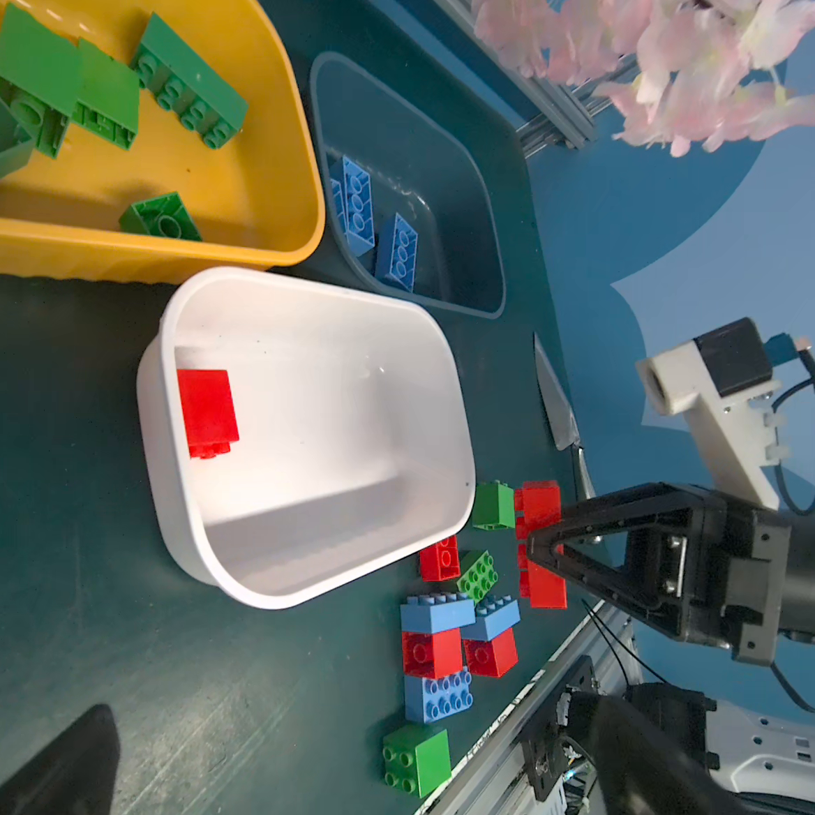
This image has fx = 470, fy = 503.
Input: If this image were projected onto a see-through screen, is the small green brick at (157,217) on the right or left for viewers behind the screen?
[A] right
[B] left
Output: [A] right
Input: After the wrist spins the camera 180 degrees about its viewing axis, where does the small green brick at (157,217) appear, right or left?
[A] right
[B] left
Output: [A] right
